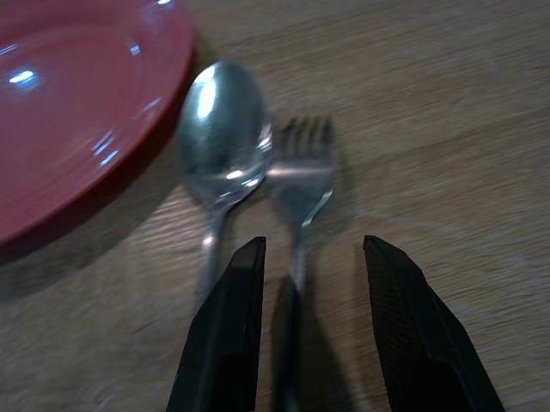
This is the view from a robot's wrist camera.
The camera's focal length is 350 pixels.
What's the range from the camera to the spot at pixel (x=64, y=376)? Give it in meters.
Roughly 0.107 m.

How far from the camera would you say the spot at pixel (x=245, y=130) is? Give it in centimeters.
Roughly 13.0 cm.

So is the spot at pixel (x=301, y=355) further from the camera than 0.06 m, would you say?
Yes.

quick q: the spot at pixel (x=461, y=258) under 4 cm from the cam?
No.

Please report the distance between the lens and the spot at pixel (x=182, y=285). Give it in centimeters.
Roughly 11.7 cm.

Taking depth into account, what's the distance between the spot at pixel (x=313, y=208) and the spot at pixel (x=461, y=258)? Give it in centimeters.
Roughly 4.9 cm.

